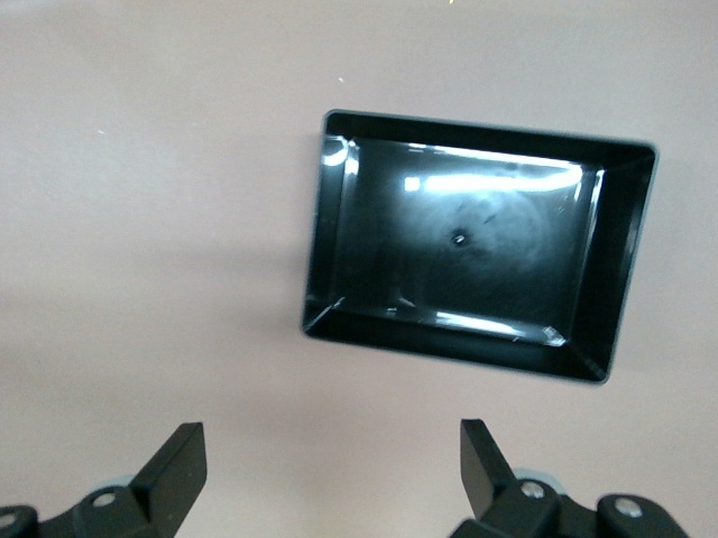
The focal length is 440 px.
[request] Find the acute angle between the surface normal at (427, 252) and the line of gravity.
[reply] 0°
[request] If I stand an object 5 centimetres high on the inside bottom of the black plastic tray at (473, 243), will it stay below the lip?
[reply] yes
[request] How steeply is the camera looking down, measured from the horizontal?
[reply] 78°
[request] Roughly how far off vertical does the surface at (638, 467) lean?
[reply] 90°
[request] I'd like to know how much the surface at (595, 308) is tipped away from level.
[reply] 82°
